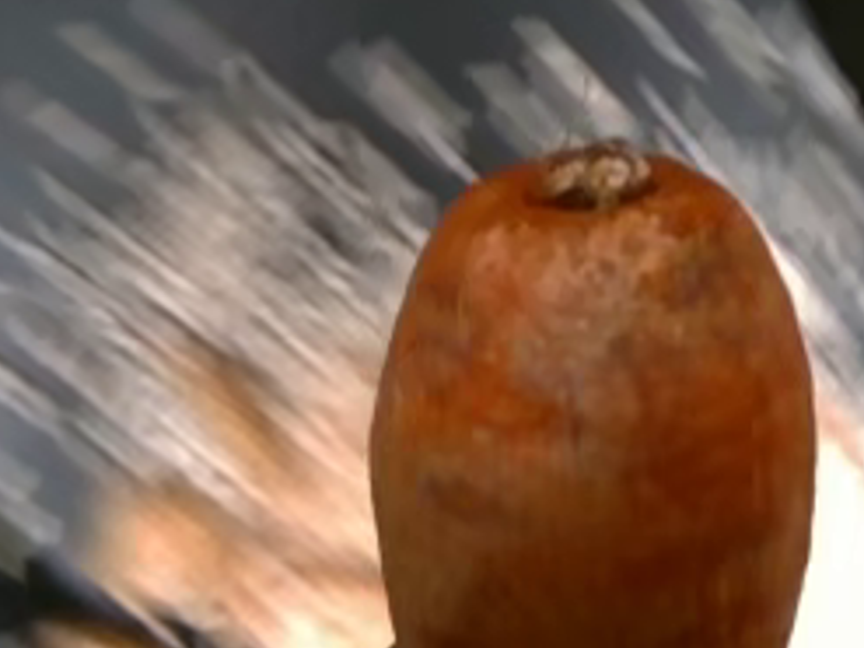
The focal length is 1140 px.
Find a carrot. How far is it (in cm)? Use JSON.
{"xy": [596, 432], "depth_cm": 6.4}
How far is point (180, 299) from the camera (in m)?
0.171
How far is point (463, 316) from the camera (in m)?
0.068
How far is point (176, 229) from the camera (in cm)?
16.9
